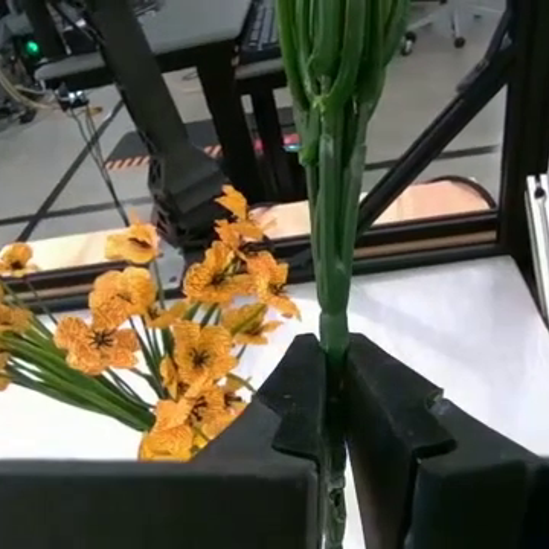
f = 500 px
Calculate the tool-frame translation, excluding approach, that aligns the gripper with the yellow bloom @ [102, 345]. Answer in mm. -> The sideways and vertical offset from the gripper's axis to the yellow bloom @ [102, 345] is 91 mm left and 47 mm down.
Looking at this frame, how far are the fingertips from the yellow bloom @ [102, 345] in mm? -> Distance from the claw tips to the yellow bloom @ [102, 345] is estimated at 142 mm.
